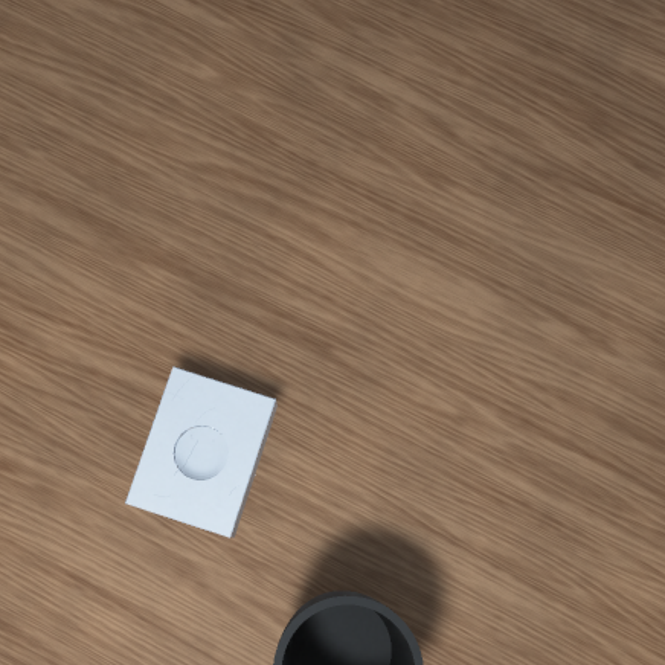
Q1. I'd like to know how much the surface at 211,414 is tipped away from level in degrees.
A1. 0 degrees.

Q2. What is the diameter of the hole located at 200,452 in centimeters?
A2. 2.6 cm.

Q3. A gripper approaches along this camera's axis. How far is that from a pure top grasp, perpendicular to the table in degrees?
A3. 12 degrees.

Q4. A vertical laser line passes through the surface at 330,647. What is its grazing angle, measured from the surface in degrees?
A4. 90 degrees.

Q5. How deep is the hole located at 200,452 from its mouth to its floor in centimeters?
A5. 0.5 cm.

